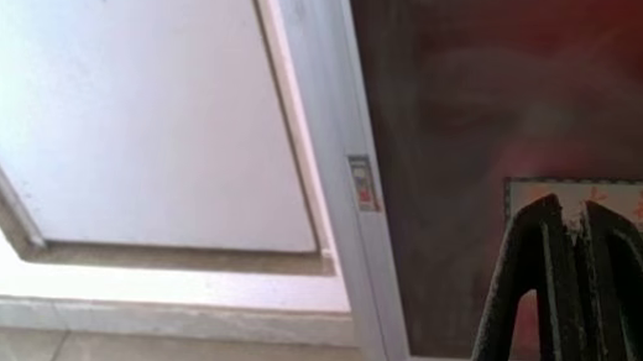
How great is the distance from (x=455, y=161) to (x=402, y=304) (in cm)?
27.9

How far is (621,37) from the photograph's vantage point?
773 millimetres

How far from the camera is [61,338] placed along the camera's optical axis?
1648 millimetres

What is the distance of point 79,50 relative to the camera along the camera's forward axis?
1.245 metres

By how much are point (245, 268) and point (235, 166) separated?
21.3 cm

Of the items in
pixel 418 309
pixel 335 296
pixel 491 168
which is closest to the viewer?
pixel 491 168

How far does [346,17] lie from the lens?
839mm

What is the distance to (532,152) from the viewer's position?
89.3 cm

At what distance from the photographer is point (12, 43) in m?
1.268

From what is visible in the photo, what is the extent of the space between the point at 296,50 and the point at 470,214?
288mm

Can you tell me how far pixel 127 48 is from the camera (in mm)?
1224

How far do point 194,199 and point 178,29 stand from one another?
322 mm

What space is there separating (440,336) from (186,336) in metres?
0.610

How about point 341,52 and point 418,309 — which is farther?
point 418,309

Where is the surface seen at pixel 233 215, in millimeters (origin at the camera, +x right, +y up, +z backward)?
(-138, -61, -1406)

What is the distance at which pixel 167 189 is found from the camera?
1.399m

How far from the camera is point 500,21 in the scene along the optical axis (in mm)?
797

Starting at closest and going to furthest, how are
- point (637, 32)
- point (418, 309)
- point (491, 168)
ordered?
point (637, 32) < point (491, 168) < point (418, 309)

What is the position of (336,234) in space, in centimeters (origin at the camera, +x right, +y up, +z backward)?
(2.3, -6.9, -105.0)

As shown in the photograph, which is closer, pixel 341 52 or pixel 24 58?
pixel 341 52

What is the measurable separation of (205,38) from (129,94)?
171 mm

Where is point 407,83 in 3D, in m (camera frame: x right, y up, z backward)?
(0.094, 0.103, -0.873)

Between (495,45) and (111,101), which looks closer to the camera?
(495,45)
